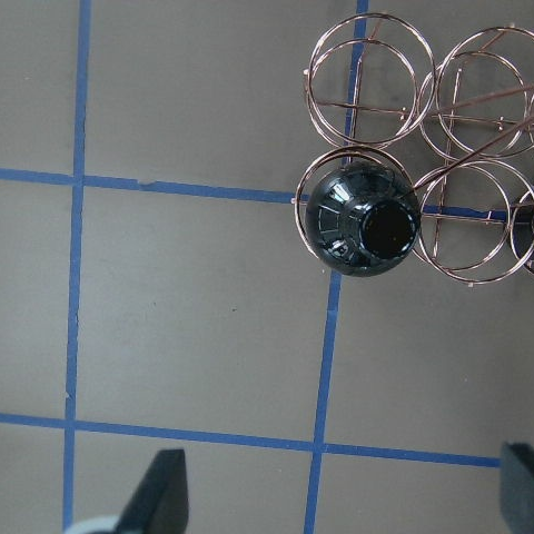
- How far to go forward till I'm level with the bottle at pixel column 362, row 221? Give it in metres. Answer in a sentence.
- In the gripper's forward direction, the gap from the tips to the bottle at pixel column 362, row 221 measures 0.067 metres.
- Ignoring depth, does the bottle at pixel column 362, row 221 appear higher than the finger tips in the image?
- Yes.
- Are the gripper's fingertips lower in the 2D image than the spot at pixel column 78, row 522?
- No.
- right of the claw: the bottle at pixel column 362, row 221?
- yes
